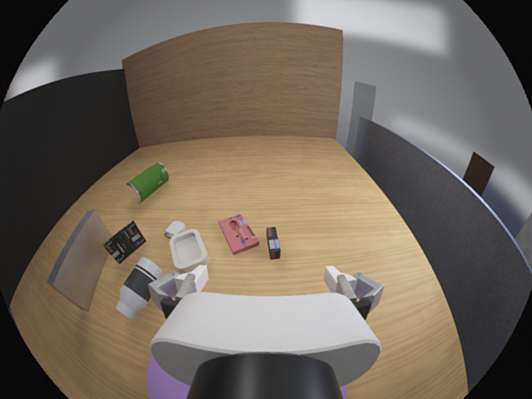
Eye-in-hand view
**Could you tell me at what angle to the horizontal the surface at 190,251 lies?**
0°

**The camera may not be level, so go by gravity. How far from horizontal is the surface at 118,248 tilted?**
90°

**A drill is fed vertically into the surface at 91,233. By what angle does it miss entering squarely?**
90°

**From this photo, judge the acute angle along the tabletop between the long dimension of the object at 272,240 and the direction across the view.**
84°

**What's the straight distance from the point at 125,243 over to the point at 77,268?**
11.3 centimetres

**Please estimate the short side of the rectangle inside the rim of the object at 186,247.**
4.1 centimetres

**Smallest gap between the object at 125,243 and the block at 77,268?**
3.7 centimetres

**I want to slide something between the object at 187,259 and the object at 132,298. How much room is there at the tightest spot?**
2.2 centimetres

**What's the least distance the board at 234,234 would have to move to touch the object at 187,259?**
3.9 centimetres

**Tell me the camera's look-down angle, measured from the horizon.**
37°

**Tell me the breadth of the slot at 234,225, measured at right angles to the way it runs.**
1.5 centimetres

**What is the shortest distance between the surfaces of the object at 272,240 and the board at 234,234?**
1.4 centimetres

